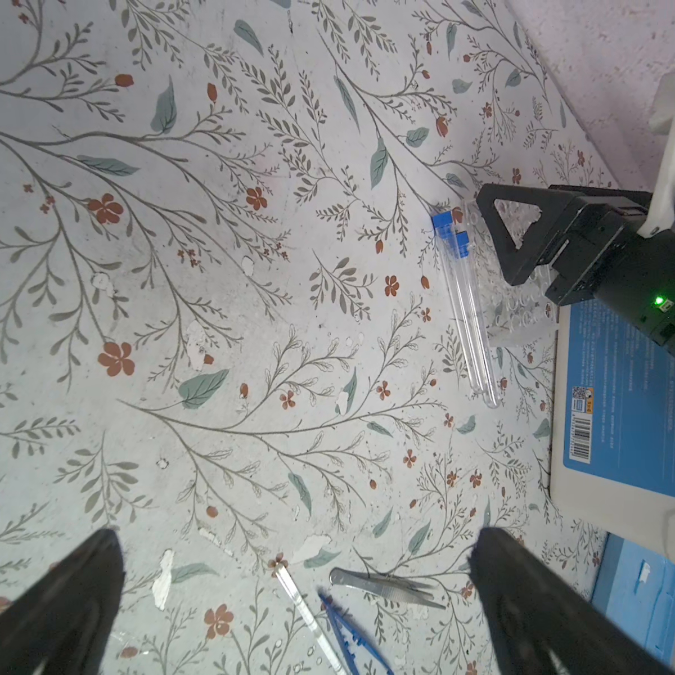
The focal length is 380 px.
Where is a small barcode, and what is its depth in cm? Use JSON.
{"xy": [580, 420], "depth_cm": 39.7}
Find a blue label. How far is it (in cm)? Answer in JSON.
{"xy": [625, 397], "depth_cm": 36.6}
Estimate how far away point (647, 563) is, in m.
0.550
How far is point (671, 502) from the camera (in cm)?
32.8
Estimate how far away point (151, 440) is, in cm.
21.6
